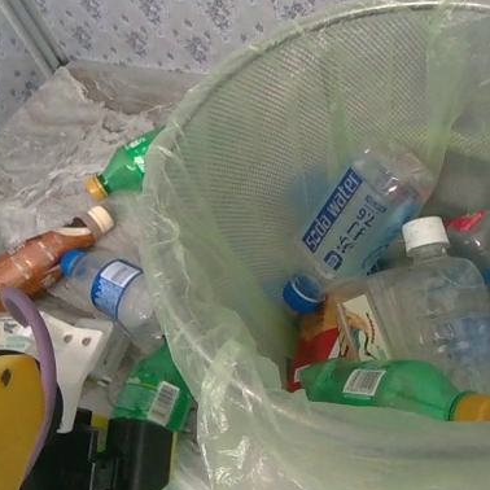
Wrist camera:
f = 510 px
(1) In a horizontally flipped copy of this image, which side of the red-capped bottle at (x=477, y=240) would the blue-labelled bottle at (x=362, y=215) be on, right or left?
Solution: right
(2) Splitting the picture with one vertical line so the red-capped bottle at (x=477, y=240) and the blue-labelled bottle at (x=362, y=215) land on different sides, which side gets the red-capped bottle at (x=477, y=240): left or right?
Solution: right
